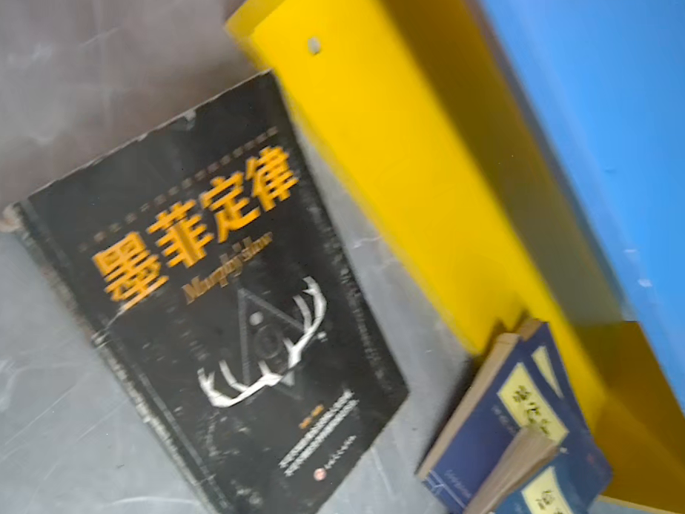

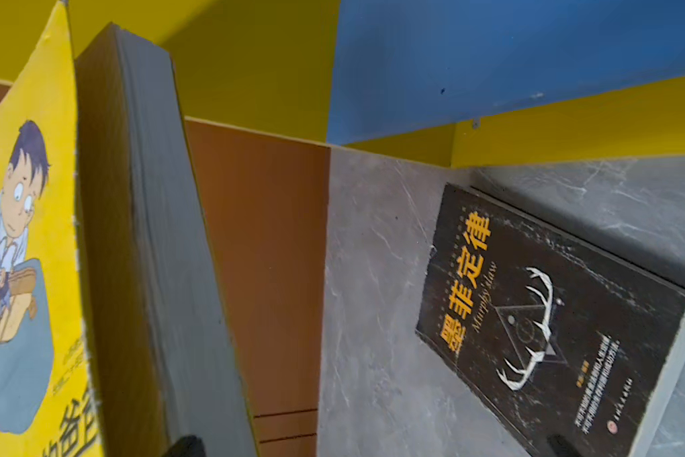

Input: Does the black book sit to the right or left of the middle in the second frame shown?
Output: right
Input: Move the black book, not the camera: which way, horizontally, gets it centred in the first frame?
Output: right
